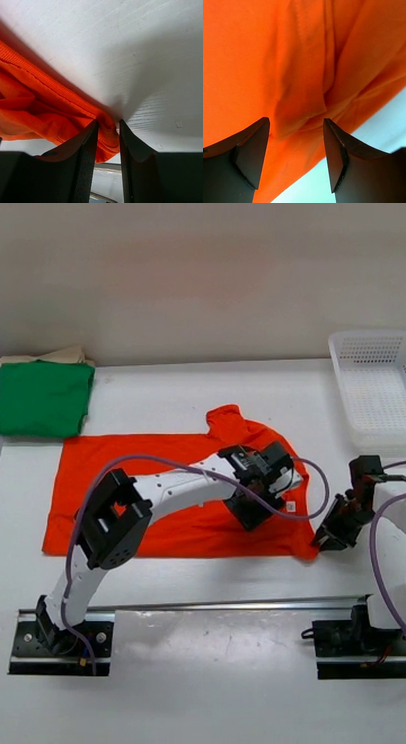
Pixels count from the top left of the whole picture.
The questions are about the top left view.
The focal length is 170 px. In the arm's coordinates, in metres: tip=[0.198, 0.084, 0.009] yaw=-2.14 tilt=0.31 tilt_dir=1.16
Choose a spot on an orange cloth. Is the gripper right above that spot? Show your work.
Orange cloth: at (22, 110)
Spot straight below the gripper: (108, 122)
Gap right in the picture ≈ -0.074 m
Gap up in the picture ≈ 0.008 m
Picture right, in the arm's axes = (cos(yaw), sin(yaw)) = (cos(-2.14), sin(-2.14)) = (-0.539, -0.842)
Picture up, in the arm's axes = (-sin(yaw), cos(yaw)) = (0.842, -0.539)
Move = gap right · picture right + gap up · picture up = -0.074 · (-0.539, -0.842) + 0.008 · (0.842, -0.539) = (0.047, 0.058) m
Goal = tip + move = (0.198, 0.084) + (0.047, 0.058) = (0.245, 0.142) m
Distance to move = √(0.047² + 0.058²) = 0.075 m
Lined up (within 0.02 m)? 0.075 ≥ 0.02, so no
